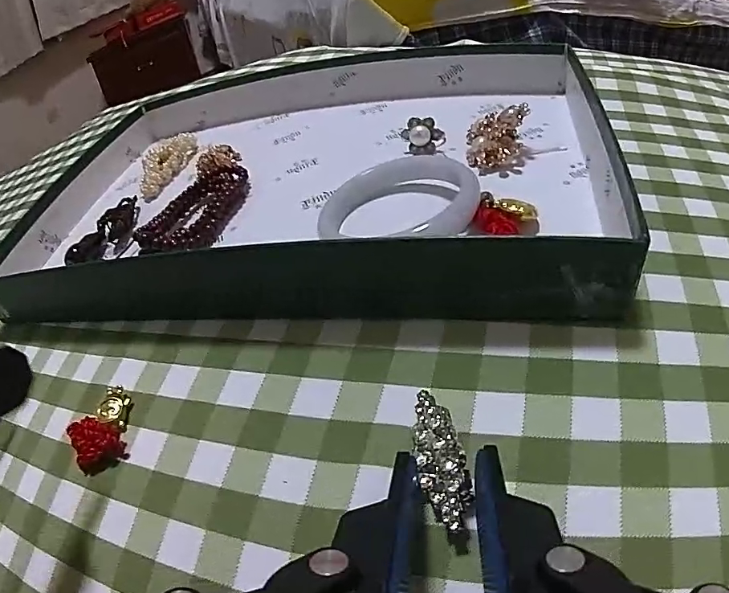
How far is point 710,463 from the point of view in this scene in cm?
10.6

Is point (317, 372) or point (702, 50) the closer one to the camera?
point (317, 372)

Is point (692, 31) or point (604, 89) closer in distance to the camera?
point (604, 89)

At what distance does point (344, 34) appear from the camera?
0.526 metres

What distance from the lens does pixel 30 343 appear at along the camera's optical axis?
22.1 cm

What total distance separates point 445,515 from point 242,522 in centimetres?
5.9

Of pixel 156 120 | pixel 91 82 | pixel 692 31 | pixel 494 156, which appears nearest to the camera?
pixel 494 156

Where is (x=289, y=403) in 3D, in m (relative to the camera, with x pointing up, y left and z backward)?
(-0.034, 0.025, -0.156)

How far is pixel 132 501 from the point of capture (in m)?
0.141

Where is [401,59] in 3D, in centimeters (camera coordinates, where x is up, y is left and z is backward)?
(15.8, -1.9, -30.1)

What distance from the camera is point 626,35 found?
59.6 centimetres

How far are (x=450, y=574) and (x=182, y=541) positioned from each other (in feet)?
0.260

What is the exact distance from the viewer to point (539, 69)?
280mm

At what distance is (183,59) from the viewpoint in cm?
192.5

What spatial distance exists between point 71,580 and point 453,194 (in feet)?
0.717

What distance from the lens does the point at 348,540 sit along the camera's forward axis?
0.273 ft

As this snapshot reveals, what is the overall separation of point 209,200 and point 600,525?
0.245m

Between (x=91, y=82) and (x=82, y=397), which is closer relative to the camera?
(x=82, y=397)

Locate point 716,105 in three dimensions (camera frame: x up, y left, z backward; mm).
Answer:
(142, -235, -259)

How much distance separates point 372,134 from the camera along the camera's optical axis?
11.09 inches

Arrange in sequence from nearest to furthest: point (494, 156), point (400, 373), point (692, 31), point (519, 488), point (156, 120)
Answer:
point (519, 488) < point (400, 373) < point (494, 156) < point (156, 120) < point (692, 31)

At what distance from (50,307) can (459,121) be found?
24.7 centimetres

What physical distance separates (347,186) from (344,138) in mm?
78
